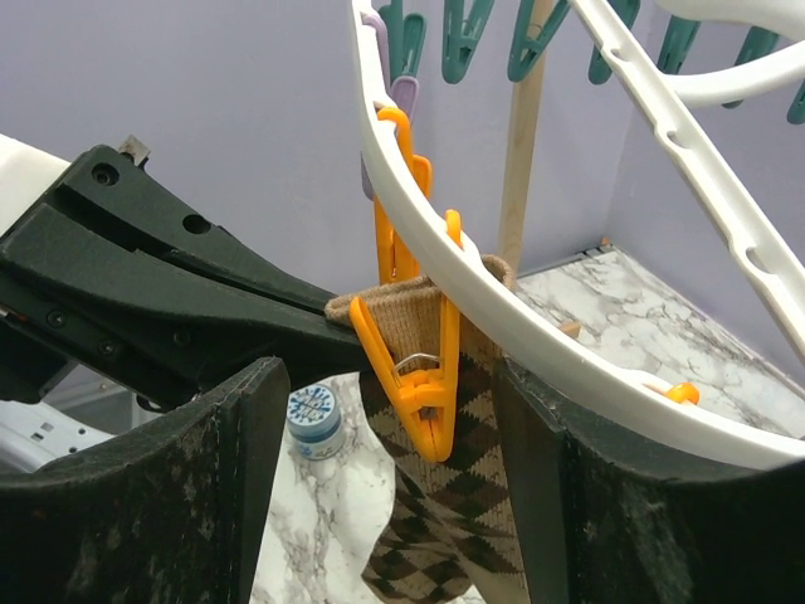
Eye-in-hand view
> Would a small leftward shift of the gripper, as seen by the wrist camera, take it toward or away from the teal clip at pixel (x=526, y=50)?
Away from
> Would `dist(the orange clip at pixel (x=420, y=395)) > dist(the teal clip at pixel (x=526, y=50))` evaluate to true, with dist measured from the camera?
No
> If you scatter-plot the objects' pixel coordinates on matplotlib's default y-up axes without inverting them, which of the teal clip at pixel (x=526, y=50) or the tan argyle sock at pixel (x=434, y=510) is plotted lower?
The teal clip
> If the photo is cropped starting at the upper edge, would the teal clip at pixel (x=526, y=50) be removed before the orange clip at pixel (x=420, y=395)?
Yes
